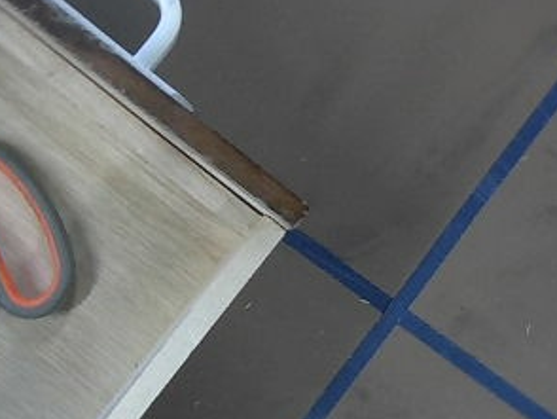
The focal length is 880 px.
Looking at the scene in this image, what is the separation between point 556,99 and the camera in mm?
463

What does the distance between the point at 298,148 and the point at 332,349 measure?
0.110 m

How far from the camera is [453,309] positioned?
0.474 m

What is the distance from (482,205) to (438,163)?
0.033 meters

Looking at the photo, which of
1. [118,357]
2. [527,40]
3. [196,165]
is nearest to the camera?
[196,165]

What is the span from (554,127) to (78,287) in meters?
0.264

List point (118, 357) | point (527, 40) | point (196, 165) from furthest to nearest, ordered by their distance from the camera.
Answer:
point (527, 40) → point (118, 357) → point (196, 165)

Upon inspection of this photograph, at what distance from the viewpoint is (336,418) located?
18.83 inches

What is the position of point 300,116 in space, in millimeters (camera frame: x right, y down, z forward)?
(12, -49, 462)

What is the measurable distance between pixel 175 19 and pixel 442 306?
0.762 feet

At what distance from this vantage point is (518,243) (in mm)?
471

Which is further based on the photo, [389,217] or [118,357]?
[389,217]

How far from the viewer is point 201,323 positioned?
0.309m

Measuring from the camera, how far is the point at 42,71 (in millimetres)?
312

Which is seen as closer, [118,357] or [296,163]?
[118,357]

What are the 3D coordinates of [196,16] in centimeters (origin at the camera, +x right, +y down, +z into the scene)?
(-4.2, -10.0, 45.6)

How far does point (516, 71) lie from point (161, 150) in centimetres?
22.2

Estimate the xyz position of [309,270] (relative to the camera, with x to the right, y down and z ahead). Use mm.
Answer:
(17, 32, 470)

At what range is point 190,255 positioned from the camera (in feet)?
1.165

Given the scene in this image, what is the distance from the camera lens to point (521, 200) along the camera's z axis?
46.8cm

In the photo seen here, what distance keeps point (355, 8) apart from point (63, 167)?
18.5 cm

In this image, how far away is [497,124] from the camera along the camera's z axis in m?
0.464
